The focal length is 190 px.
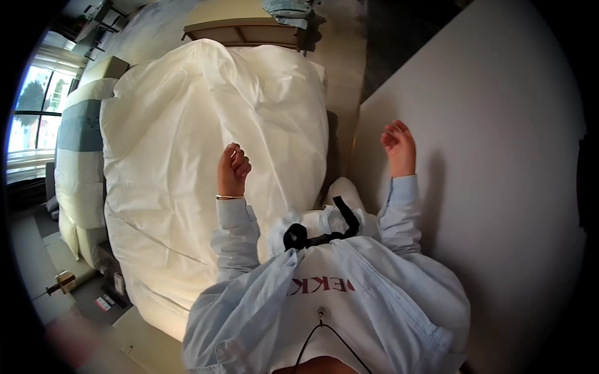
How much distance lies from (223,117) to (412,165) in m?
0.65

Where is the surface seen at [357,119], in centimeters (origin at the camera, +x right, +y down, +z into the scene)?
(42.2, -46.8, 130.9)

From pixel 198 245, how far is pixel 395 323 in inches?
34.08

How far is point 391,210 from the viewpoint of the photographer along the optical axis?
37.5 cm

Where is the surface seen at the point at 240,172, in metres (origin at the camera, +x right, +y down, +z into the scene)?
(-0.127, -0.022, 0.391)

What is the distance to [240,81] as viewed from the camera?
56.9 cm

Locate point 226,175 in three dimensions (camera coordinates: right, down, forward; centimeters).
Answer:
(-14.6, -1.6, 35.7)

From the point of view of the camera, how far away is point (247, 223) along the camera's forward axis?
382 mm

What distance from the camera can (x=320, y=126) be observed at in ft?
2.15

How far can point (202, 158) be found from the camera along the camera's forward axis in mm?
678

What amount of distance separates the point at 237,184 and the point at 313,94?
407 mm

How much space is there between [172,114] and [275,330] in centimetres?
86.6

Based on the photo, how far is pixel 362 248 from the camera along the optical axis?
30.1cm

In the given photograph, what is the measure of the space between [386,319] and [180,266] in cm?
100.2

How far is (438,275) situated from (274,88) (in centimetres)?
63.3

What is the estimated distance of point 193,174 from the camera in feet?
2.26

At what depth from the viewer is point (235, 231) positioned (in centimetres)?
35.4

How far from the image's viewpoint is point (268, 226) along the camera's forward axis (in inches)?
28.54
